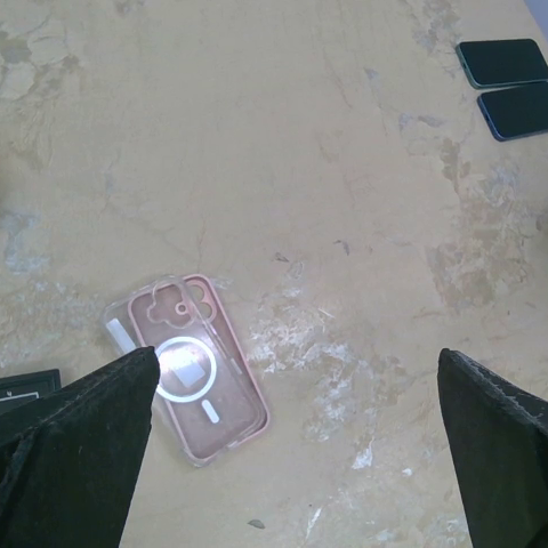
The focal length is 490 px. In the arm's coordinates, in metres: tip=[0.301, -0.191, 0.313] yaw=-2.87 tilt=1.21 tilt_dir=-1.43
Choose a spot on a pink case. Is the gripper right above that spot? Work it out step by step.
Pink case: at (210, 402)
Spot straight below the gripper: (194, 420)
Offset right in the image ≈ 0.012 m
Offset up in the image ≈ 0.015 m
Image right, in the arm's axes = (cos(yaw), sin(yaw)) = (cos(-2.87), sin(-2.87)) = (-0.963, -0.268)
Image up, in the arm's axes = (-sin(yaw), cos(yaw)) = (0.268, -0.963)
Move = offset right × image right + offset up × image up = 0.012 × (-0.963, -0.268) + 0.015 × (0.268, -0.963) = (-0.008, -0.018) m
Goal = tip + move = (0.301, -0.191) + (-0.008, -0.018) = (0.293, -0.209) m
Distance to move = √((-0.008)² + (-0.018)²) = 0.01970 m
Lined up (within 0.02 m)? 0.01970 < 0.02, so yes
